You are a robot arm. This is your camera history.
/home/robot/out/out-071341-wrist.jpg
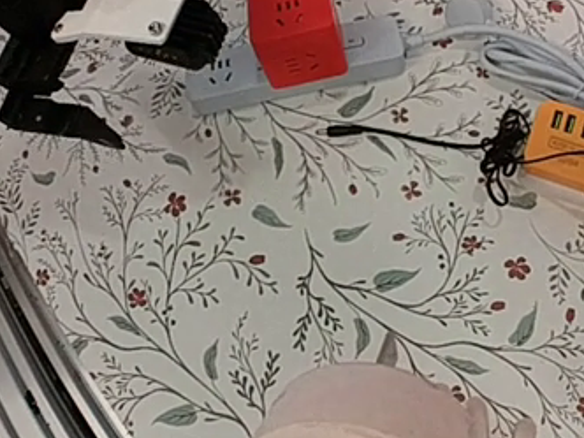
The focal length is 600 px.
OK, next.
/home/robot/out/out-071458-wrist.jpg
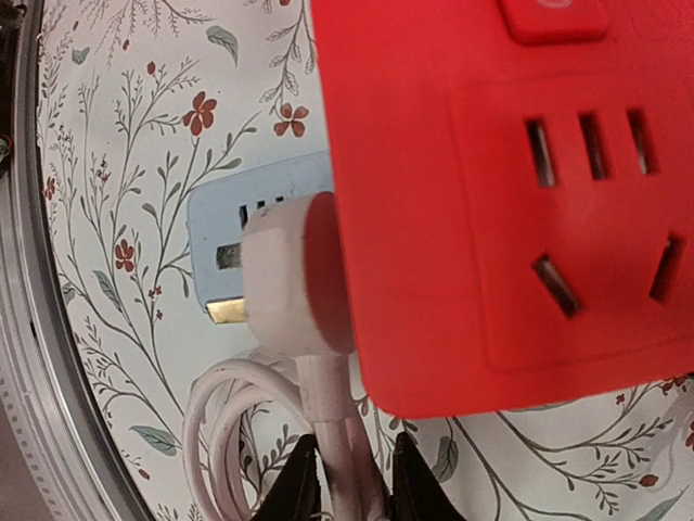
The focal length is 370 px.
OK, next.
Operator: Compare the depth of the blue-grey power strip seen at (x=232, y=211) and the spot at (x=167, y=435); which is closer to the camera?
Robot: blue-grey power strip seen at (x=232, y=211)
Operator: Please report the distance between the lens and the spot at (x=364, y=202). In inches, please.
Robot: 1.5
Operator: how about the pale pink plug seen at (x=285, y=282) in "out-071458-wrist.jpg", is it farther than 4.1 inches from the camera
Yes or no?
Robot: no
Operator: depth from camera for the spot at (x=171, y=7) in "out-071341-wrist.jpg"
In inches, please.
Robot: 11.8
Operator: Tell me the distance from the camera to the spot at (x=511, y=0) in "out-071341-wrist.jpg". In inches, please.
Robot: 18.1
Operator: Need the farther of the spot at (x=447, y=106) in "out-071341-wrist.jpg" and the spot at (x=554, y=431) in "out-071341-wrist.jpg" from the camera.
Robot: spot at (x=447, y=106) in "out-071341-wrist.jpg"
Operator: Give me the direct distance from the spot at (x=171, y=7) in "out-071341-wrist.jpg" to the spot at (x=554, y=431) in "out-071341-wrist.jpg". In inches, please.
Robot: 13.3
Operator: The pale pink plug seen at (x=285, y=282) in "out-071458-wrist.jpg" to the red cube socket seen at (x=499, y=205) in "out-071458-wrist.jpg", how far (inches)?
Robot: 1.5
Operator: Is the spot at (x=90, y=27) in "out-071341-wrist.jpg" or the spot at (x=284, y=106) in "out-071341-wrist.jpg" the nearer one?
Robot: spot at (x=90, y=27) in "out-071341-wrist.jpg"
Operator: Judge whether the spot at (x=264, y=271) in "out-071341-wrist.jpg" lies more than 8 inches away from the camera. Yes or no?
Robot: yes
